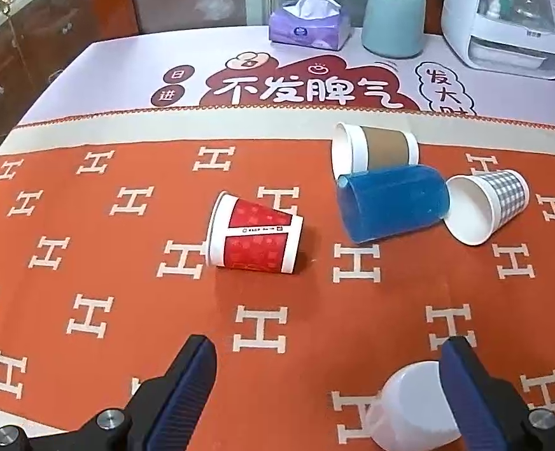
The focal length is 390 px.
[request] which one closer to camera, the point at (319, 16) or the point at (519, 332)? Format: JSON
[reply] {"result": "point at (519, 332)"}
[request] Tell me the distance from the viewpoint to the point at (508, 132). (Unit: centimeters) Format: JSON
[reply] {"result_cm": 50.5}
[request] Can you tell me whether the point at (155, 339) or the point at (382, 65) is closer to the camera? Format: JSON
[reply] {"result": "point at (155, 339)"}
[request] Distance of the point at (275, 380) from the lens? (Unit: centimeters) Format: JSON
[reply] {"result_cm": 31.3}
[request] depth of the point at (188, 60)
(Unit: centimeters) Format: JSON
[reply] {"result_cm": 66.7}
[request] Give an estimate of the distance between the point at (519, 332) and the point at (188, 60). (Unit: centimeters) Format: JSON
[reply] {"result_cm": 67.0}
